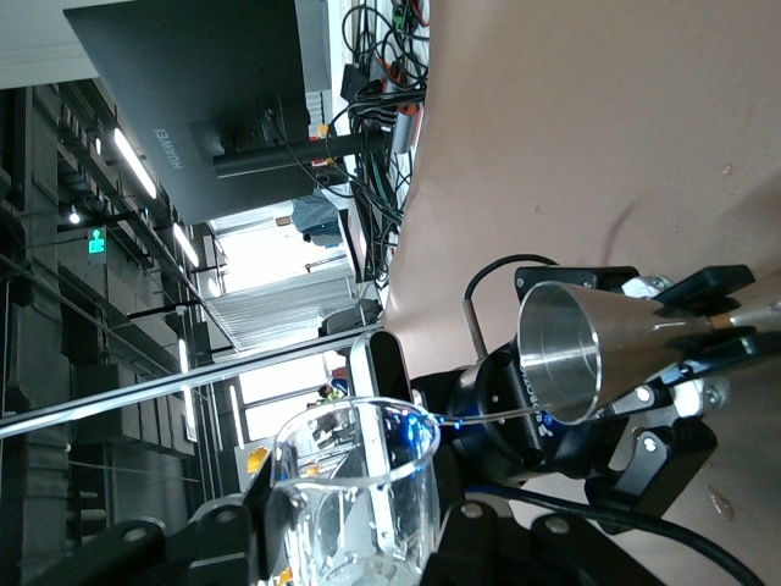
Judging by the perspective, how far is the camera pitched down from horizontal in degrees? approx. 10°
